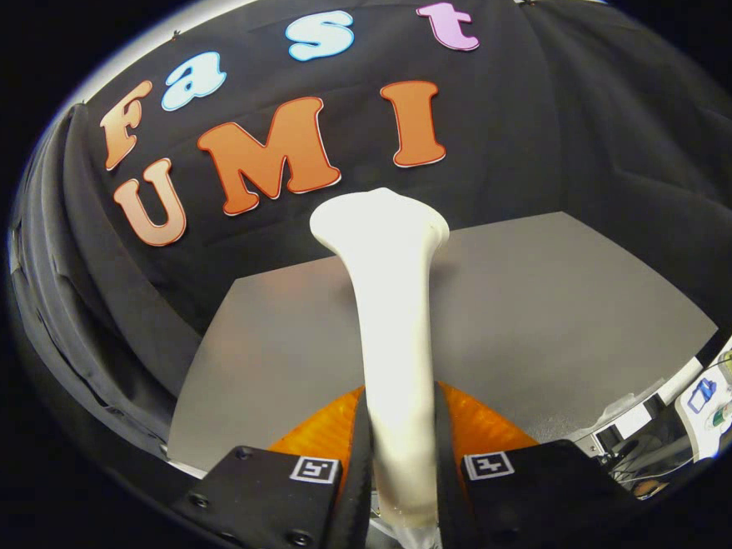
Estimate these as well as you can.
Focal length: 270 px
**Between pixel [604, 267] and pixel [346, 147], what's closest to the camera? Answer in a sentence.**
Pretty sure it's pixel [604, 267].

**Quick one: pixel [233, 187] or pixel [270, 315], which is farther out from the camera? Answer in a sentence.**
The more distant is pixel [233, 187].

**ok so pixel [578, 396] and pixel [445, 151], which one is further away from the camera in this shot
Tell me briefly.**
Farther: pixel [445, 151]

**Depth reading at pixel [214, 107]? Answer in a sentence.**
I'd estimate 21 inches.

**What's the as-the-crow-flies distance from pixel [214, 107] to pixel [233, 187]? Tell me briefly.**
12 inches or so.

